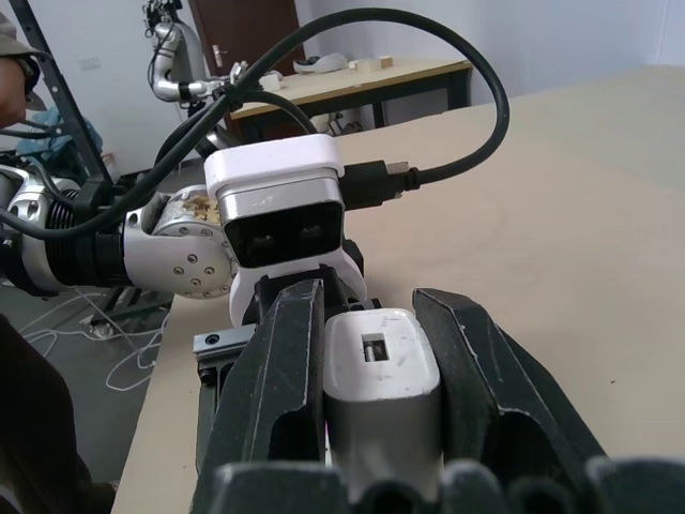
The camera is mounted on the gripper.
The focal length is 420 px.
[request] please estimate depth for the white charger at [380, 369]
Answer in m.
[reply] The camera is 0.078 metres from the white charger at [380, 369].
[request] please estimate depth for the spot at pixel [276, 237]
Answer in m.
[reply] The camera is 0.151 metres from the spot at pixel [276, 237].
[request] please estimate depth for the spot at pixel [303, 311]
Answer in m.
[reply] The camera is 0.076 metres from the spot at pixel [303, 311].
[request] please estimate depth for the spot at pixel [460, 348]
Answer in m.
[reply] The camera is 0.071 metres from the spot at pixel [460, 348].
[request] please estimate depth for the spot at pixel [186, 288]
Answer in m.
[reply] The camera is 0.247 metres from the spot at pixel [186, 288].
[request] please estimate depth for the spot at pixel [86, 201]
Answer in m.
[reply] The camera is 0.232 metres from the spot at pixel [86, 201].
